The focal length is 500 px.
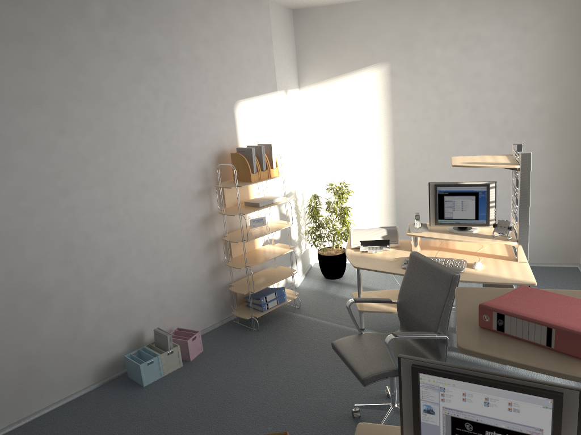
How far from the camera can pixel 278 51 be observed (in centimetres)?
514

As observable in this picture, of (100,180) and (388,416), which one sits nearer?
(388,416)

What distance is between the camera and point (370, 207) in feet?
19.6

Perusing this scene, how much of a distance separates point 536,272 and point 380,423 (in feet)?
10.1

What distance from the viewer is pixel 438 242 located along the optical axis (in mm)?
4420

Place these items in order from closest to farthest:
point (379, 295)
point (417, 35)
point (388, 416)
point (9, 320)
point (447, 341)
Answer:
point (447, 341) → point (388, 416) → point (9, 320) → point (379, 295) → point (417, 35)

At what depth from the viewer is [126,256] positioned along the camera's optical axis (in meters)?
4.10

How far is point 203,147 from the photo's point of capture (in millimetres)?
4523

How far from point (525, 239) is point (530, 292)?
247 centimetres

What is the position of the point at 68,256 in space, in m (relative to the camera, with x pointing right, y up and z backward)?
(-1.66, -0.29, -3.75)

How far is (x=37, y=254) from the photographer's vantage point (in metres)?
3.59

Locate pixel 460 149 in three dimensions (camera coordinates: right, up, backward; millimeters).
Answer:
(1860, 742, -5506)

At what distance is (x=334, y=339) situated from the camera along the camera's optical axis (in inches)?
174

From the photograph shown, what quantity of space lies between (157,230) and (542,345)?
348cm

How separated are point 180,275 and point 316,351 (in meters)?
1.38

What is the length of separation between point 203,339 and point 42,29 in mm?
2833

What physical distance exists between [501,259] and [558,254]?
206 centimetres

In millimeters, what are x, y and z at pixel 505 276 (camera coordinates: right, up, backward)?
(1528, -422, -3581)

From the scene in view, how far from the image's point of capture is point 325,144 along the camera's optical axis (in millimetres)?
5923

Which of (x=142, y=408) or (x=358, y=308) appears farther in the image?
(x=358, y=308)

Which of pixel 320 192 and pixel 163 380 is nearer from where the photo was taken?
pixel 163 380

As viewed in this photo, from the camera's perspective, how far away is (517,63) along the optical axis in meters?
5.12

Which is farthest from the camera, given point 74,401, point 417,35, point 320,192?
point 320,192
